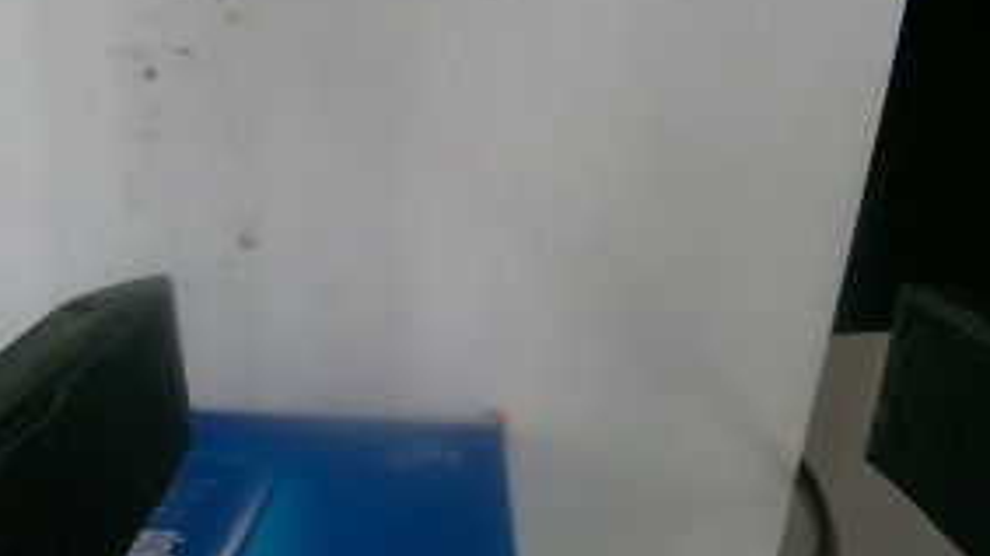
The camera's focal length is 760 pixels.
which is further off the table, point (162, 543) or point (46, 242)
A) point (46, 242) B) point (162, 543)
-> B
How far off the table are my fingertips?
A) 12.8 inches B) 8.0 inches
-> B
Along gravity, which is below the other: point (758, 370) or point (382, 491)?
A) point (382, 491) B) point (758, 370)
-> B
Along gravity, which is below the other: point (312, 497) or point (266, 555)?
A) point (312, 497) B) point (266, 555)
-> A
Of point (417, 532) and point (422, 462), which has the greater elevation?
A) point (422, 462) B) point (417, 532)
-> B
